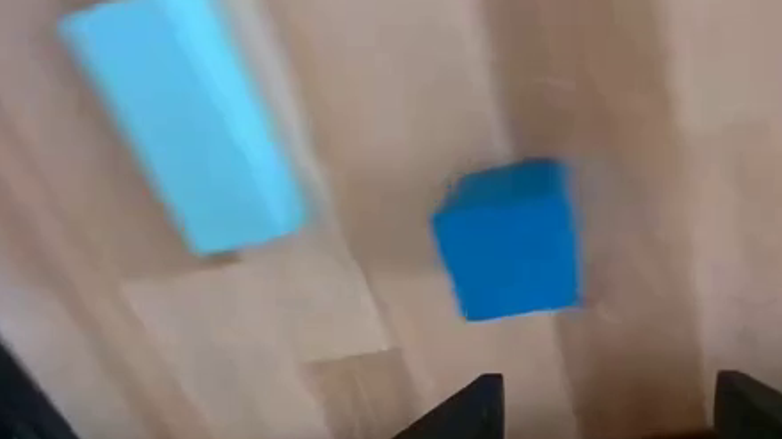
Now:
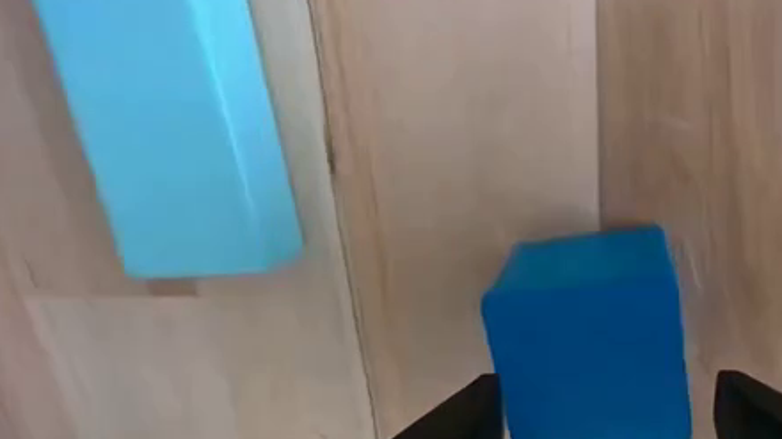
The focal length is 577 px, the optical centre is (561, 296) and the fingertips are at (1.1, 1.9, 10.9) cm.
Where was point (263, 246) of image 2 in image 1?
[281, 216]
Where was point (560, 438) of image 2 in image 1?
[499, 305]
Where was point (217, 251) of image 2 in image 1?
[252, 225]
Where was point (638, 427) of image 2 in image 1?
[550, 294]
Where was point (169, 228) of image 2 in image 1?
[218, 215]
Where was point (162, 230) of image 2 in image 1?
[214, 217]
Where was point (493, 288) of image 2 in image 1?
[438, 213]
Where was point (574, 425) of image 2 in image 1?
[512, 293]
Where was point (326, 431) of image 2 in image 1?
[352, 344]
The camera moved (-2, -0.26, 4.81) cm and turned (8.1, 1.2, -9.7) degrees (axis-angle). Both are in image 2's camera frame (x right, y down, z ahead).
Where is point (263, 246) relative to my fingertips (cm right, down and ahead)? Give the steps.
Same point in image 1: (281, 216)
Lens distortion: small
Corrected for the turn = (281, 216) rotated by (-8.1, -1.2, 9.7) degrees = (281, 251)
Parallax in x = 281 - 263 = 18 px
Pixels from centre = 281 - 561 = -280 px
Depth = (focal length · move right - pixels from centre · move ahead) / parallax = (577 · (-2) - (-280) · 4.81) / 18 = (-1154 - (-1346.8)) / 18 = 192.8 / 18 = 10.7 cm
Right of the camera = (x - centre x) · depth / focal length = (263 - 561) · 10.7 / 577 = -5.5 cm
Down from the camera = (y - centre y) · depth / focal length = (246 - 296) · 10.7 / 577 = -0.9 cm
From the fingertips = (right, down, depth) - fingertips = (-5.5, -0.9, 10.7) - (1.1, 1.9, 10.9) = (-6.6, -2.8, -0.2) cm
Between the fingers? no
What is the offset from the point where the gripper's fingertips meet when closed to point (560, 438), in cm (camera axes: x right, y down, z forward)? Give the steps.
Same point in image 1: (499, 305)
Lens distortion: small
Corrected for the turn = (499, 305) rotated by (-8.1, -1.2, 9.7) degrees = (478, 375)
Parallax in x = 478 - 560 = -82 px
Pixels from centre = 478 - 561 = -83 px
Depth = (focal length · move right - pixels from centre · move ahead) / parallax = (577 · (-2) - (-83) · 4.81) / (-82) = (-1154 - (-399.23)) / (-82) = -754.77 / (-82) = 9.2 cm
Right of the camera = (x - centre x) · depth / focal length = (560 - 561) · 9.2 / 577 = 0.0 cm
Down from the camera = (y - centre y) · depth / focal length = (438 - 296) · 9.2 / 577 = 2.3 cm
From the fingertips = (right, down, depth) - fingertips = (0.0, 2.3, 9.2) - (1.1, 1.9, 10.9) = (-1.1, 0.4, -1.7) cm
Between the fingers? yes
